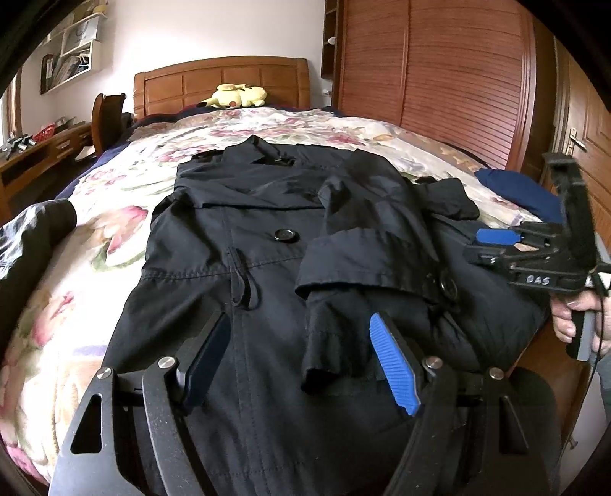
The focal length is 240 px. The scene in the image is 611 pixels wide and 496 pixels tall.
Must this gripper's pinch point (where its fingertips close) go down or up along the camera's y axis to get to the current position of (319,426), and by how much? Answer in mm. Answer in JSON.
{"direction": "down", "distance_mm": 56}

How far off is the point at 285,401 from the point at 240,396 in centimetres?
2.6

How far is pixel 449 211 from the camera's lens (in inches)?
11.71

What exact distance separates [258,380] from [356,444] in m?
0.07

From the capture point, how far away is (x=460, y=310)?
163mm

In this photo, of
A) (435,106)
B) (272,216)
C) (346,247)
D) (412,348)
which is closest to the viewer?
(412,348)

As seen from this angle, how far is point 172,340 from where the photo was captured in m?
0.14

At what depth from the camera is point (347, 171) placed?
34.6 centimetres

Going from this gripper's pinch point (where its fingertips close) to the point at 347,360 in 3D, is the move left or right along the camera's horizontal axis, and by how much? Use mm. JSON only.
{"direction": "right", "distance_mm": 27}

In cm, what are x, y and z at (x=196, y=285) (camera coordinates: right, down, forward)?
(-8.6, 2.4, 18.2)

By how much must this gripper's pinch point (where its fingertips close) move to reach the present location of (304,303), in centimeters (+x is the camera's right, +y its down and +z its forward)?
(0.4, -0.1, 4.2)

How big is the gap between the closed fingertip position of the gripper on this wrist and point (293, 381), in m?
0.04

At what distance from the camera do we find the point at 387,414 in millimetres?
107

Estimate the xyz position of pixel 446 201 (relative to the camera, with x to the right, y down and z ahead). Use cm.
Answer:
(23.3, -8.9, 31.6)

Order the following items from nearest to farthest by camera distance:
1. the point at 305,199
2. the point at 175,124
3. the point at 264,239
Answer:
the point at 264,239 → the point at 305,199 → the point at 175,124

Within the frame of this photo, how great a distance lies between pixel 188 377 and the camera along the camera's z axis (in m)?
0.06

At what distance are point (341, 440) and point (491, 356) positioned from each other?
137mm

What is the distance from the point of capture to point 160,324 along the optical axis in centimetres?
14.2

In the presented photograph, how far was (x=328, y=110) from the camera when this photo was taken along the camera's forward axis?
1499 mm

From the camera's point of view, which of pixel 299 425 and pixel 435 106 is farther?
pixel 435 106

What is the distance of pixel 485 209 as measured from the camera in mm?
390

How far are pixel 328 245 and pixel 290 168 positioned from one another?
0.958ft

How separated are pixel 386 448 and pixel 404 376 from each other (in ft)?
0.22

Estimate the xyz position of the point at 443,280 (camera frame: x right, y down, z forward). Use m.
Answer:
(0.107, 0.018, 0.153)

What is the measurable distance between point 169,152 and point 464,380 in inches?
33.23

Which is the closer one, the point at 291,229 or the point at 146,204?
the point at 291,229
